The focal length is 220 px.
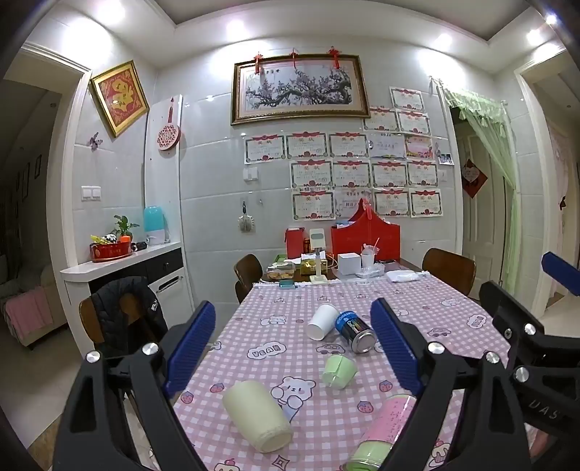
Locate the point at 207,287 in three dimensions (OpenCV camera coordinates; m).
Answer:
(-0.631, 0.337, 1.568)

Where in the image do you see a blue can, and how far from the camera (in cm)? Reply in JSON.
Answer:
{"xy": [353, 330], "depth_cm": 45.2}

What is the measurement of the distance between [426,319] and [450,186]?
128.6cm

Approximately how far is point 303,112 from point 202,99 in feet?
2.615

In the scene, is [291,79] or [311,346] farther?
[291,79]

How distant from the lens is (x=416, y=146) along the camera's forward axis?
130.3 cm

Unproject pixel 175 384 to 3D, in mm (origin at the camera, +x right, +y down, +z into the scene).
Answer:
(-44, 55, 64)

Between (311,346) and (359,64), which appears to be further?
(359,64)

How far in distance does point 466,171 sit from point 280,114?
2020 millimetres

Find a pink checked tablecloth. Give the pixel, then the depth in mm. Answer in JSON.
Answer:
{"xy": [290, 319], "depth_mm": 646}

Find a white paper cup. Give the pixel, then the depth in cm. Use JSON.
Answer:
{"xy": [322, 321], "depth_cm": 52.8}

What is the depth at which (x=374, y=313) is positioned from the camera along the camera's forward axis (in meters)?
0.110

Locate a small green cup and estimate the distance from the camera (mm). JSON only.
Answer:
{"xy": [339, 370], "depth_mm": 339}

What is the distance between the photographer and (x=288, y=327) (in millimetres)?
602

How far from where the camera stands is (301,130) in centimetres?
135.6

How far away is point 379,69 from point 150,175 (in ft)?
6.390

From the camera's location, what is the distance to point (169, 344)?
7.6cm

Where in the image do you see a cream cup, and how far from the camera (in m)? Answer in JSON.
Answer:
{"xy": [256, 415], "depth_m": 0.232}

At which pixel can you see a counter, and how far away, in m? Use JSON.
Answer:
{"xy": [120, 261], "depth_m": 0.874}

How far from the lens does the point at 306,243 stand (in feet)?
4.426

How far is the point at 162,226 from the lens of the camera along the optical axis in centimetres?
143.2

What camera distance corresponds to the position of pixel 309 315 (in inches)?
26.29

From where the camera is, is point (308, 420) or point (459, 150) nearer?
point (308, 420)
